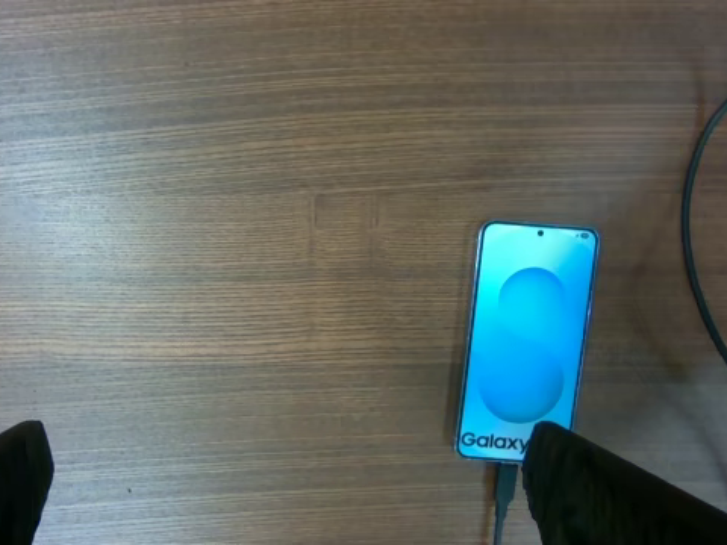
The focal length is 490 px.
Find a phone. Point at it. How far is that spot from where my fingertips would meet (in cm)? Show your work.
Where the fingertips would meet: pixel (288, 448), depth ~ 9.5 cm
Phone: pixel (536, 258), depth ~ 28.6 cm
Forward = object depth - fingertip depth = 28.6 - 9.5 = 19.1 cm
Right of the fingertips ~ 14.4 cm
Down from the fingertips ~ -4.3 cm
Distance = sqrt(forward**2 + right**2 + down**2) = sqrt(19.1**2 + 14.4**2 + (-4.3)**2) = 24.3 cm
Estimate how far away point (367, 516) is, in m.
0.310
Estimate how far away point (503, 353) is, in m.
0.293
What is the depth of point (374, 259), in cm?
29.4
